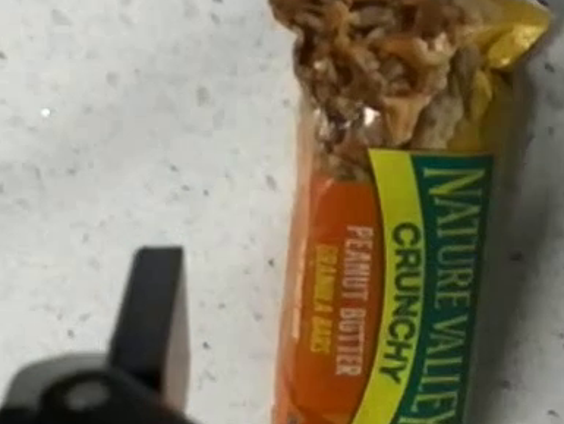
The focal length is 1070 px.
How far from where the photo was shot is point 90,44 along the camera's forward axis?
0.228 m

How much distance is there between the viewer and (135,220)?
24.4cm

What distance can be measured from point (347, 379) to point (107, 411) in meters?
0.118

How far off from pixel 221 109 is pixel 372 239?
46 mm

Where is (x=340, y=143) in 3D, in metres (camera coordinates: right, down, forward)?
(0.011, -0.013, 0.206)

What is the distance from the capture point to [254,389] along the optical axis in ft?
0.851

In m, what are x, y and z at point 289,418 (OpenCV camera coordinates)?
(0.001, 0.044, 0.231)

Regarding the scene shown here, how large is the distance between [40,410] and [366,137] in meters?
0.108

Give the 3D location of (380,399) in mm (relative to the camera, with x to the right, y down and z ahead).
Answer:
(20, 39, 224)

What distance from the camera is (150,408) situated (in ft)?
0.364

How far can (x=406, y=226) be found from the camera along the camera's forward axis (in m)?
0.209

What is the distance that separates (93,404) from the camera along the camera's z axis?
0.367 ft

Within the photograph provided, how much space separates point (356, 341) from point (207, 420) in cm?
6.1

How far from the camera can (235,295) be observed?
0.818 feet

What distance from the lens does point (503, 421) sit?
25.6cm

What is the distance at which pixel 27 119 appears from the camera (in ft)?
0.774

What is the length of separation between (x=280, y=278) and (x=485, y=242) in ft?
0.172
